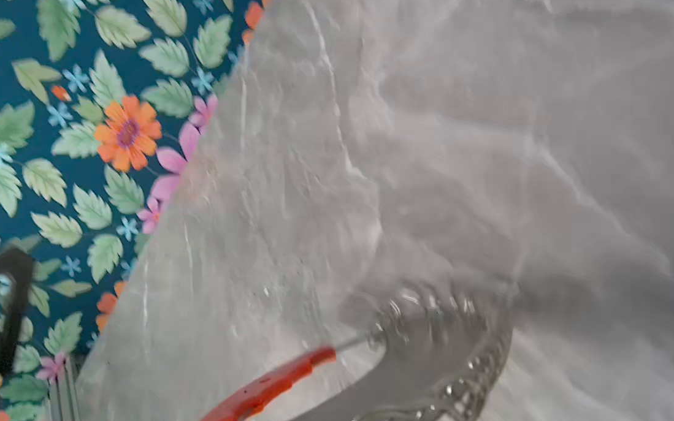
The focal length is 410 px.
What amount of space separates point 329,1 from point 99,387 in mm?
538

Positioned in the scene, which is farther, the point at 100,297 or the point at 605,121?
the point at 100,297

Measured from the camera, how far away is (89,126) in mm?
562

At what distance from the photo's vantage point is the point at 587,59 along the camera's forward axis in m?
0.270

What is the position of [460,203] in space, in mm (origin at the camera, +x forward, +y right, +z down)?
(278, 74, -2)

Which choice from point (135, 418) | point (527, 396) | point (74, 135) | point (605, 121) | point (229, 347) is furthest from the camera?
point (74, 135)

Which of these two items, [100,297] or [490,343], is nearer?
[490,343]

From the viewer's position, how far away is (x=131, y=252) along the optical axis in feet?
2.115

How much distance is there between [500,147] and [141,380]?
418 millimetres

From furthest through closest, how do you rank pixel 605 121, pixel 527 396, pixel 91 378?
pixel 91 378, pixel 605 121, pixel 527 396

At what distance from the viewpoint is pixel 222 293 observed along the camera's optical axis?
40.1 cm

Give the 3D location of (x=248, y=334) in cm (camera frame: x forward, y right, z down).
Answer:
(35.2, -7.9, 10.4)

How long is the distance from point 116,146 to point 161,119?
8.1 cm

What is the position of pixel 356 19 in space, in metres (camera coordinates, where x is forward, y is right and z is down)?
(0.443, 0.014, -0.176)

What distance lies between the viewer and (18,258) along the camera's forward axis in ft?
0.570

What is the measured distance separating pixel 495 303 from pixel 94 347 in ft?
1.844

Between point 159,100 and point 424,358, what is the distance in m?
0.551

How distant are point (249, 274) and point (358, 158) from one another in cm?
14.1

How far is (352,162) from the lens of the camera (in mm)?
358

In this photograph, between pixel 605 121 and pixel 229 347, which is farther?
pixel 229 347

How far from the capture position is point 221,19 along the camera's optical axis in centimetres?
64.8

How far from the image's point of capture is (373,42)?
1.335ft

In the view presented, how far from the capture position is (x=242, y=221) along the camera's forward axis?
429 millimetres
